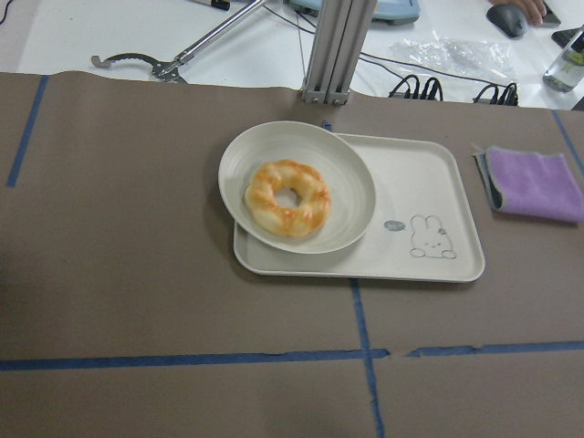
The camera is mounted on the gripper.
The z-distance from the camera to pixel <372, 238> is 49.6 centimetres.
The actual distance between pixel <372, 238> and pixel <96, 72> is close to 53.1 centimetres.
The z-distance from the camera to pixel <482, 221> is 53.1 centimetres.
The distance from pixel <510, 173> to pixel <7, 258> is 60.9 centimetres.
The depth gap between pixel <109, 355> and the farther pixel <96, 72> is 28.2 centimetres.
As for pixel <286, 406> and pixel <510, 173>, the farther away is pixel <510, 173>.
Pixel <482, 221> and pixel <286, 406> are 32.5 centimetres apart.
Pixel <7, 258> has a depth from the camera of 44.6 centimetres.
